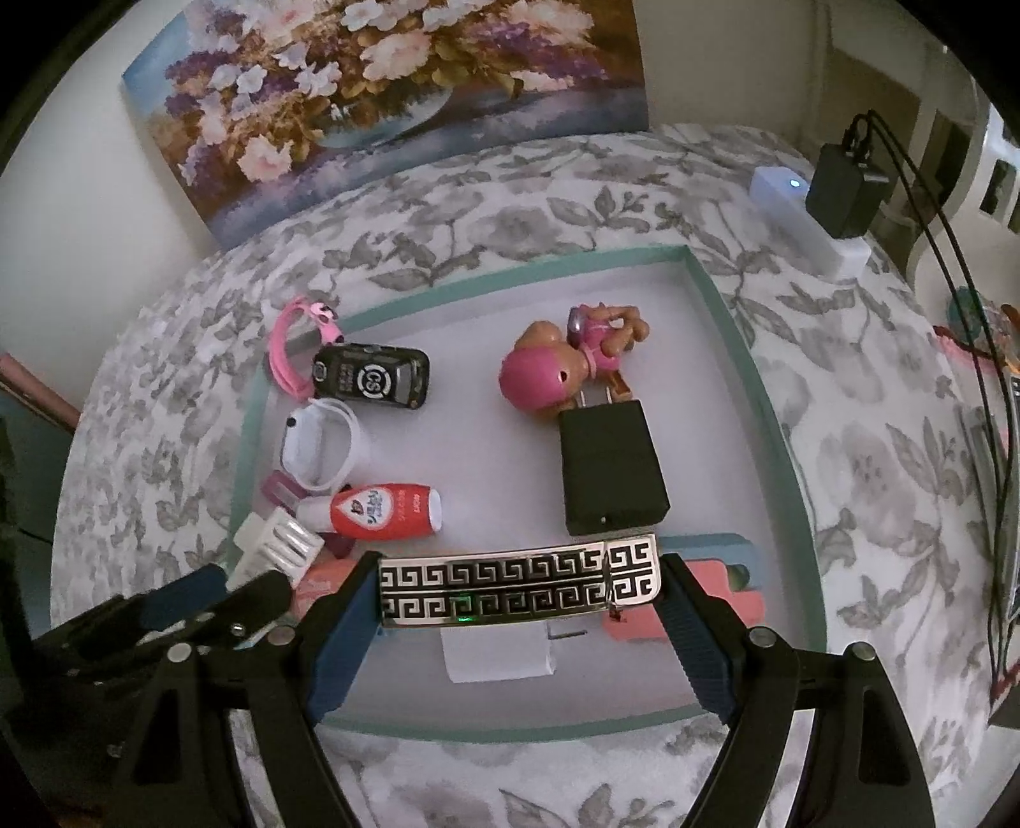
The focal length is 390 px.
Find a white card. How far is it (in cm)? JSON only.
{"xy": [498, 656], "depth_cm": 13.7}
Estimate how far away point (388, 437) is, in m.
0.213
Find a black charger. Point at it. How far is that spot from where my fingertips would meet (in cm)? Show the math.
Where the fingertips would meet: at (520, 556), depth: about 12.9 cm
Black charger: at (612, 472), depth: about 15.2 cm
Ahead = object depth - fingertip depth = 15.2 - 12.9 = 2.3 cm
Right of the fingertips: about 3.7 cm
Down from the fingertips: about -2.7 cm
Distance = sqrt(ahead^2 + right^2 + down^2) = sqrt(2.3^2 + 3.7^2 + (-2.7)^2) = 5.1 cm
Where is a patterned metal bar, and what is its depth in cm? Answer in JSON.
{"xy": [517, 590], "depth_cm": 10.0}
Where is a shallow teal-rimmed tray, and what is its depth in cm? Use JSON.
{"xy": [734, 332], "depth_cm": 17.0}
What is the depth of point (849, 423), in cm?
16.3
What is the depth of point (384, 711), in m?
0.158
